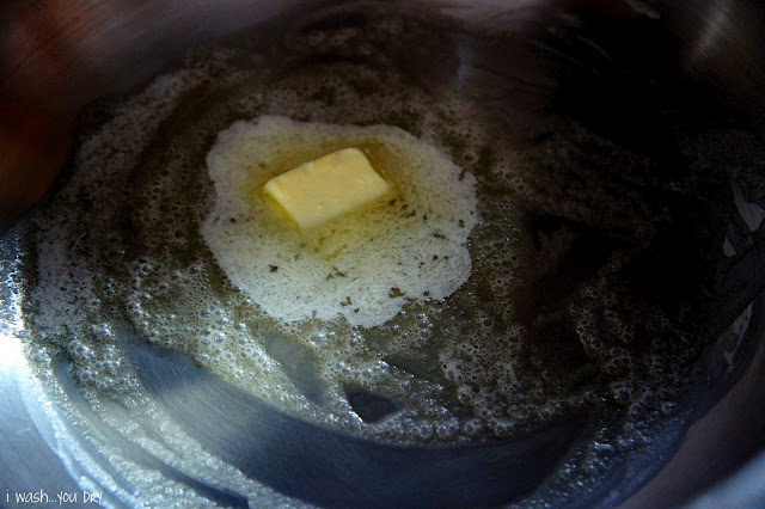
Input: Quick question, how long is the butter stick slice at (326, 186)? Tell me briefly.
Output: Looks like 3.1 centimetres.
